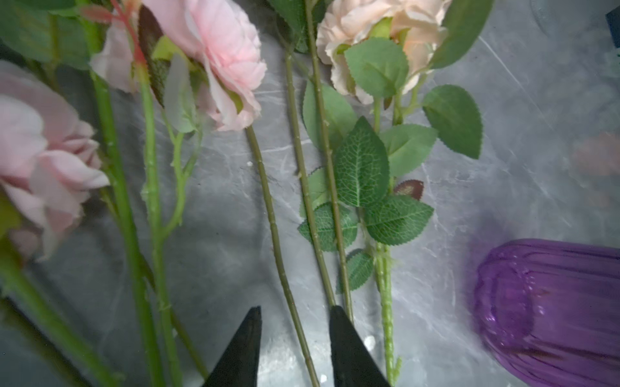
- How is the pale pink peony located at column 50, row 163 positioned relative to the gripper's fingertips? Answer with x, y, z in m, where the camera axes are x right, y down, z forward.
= -0.080, -0.061, -0.024
